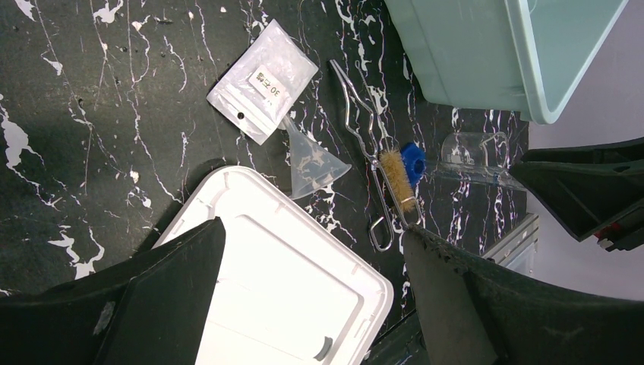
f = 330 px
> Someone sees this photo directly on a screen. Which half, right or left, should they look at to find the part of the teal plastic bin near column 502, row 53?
right
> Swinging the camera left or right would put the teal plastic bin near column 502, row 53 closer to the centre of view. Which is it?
right
